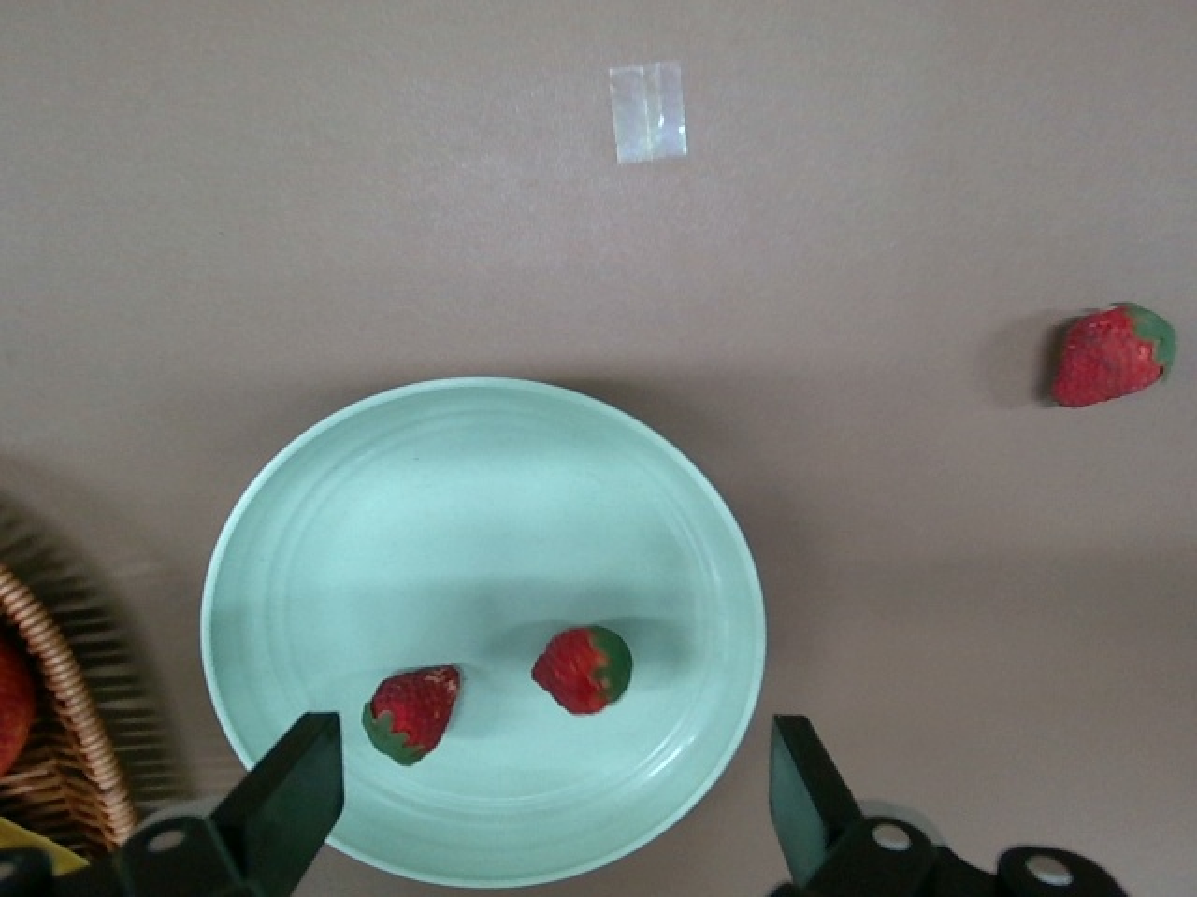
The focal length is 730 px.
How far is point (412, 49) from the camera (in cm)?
23.2
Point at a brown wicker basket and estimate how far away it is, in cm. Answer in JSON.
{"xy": [57, 746], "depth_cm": 26.6}
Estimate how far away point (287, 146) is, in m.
0.237
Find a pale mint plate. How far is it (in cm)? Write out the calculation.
Position in the image: (487, 505)
Edge pixels: (288, 447), (684, 815)
Span in the image = sqrt((684 - 288)^2 + (815 - 447)^2) = 541 px
True span: about 19.3 cm
Distance = focal length * true span / span in the image = 730 * 19.3 / 541 = 26.0 cm
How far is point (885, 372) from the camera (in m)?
0.262
